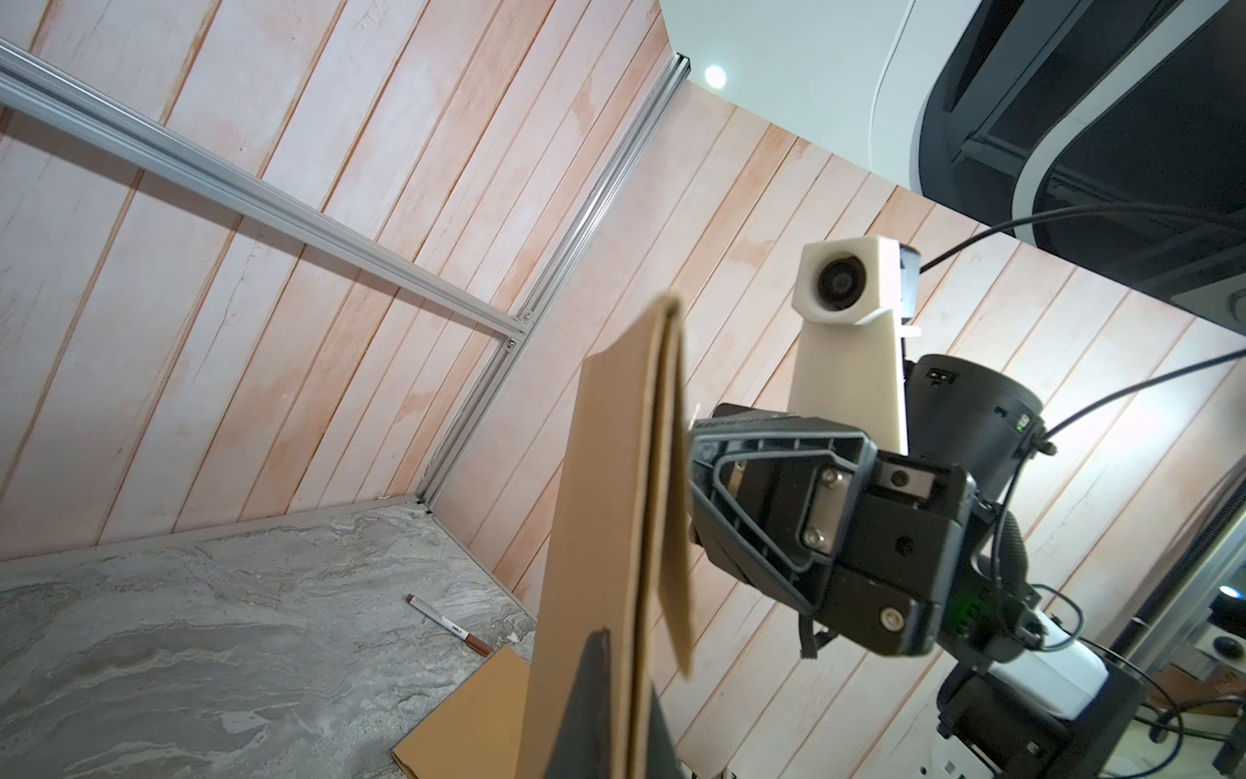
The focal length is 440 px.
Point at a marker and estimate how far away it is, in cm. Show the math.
Location: (426, 609)
Edges: (406, 597), (490, 653)
Size in pixels = √((490 - 406)² + (653 - 597)²) = 101 px
True size ≈ 13.9 cm
Depth = focal length · true size / size in pixels = 440 · 13.9 / 101 = 60.6 cm
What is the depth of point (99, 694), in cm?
34.1
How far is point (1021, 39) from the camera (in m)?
1.861
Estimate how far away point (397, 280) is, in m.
0.569
